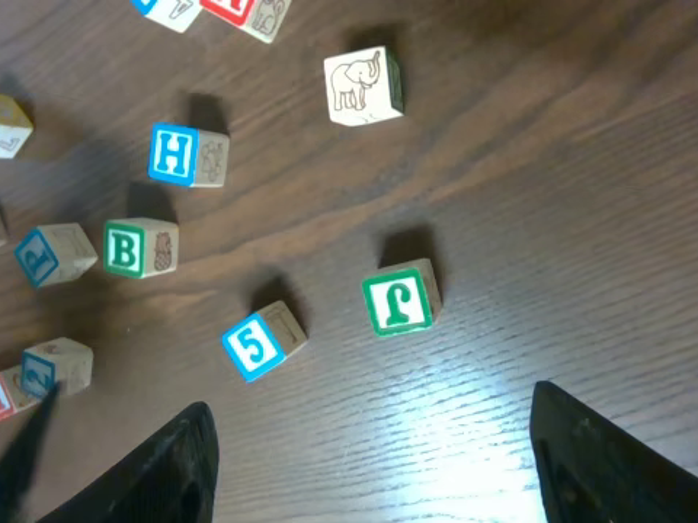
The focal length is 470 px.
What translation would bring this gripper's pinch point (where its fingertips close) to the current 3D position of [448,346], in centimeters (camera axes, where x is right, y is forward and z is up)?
(5.2, 15.8, -1.1)

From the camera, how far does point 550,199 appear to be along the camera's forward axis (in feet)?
0.742

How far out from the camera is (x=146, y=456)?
0.237 ft

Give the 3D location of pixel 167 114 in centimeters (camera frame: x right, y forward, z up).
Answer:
(-11.1, 28.9, 9.0)

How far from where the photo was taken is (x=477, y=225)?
0.239m

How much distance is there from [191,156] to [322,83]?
0.264 feet

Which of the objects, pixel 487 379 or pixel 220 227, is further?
pixel 220 227

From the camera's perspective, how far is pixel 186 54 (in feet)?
0.916

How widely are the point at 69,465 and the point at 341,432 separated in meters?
0.231

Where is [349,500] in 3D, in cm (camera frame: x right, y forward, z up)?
(0.1, 28.7, -14.5)

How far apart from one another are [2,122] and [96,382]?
18.5 cm

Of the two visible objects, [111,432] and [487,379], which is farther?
[111,432]

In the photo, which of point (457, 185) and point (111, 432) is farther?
point (111, 432)

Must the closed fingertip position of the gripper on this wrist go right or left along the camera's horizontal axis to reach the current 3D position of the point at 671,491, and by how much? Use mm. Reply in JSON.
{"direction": "right", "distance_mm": 37}

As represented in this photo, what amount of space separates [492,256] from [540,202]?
3.5 cm

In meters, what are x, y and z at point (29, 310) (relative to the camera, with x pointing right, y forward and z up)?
(-0.236, 0.351, -0.036)

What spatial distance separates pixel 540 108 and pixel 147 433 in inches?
12.66

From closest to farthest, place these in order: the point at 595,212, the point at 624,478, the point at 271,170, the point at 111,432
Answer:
the point at 624,478 → the point at 595,212 → the point at 271,170 → the point at 111,432

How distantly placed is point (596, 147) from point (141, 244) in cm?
24.5

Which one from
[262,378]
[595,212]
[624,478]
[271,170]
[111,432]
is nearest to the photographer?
[624,478]

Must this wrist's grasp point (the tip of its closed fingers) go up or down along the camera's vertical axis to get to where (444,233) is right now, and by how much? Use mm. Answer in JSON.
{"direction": "up", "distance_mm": 49}

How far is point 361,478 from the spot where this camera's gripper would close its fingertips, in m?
0.210

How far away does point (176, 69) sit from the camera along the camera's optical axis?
0.283m

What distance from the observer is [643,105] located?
0.683ft

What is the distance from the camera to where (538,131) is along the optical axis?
0.734 feet

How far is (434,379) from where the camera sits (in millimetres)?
258

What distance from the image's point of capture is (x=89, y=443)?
1.155ft
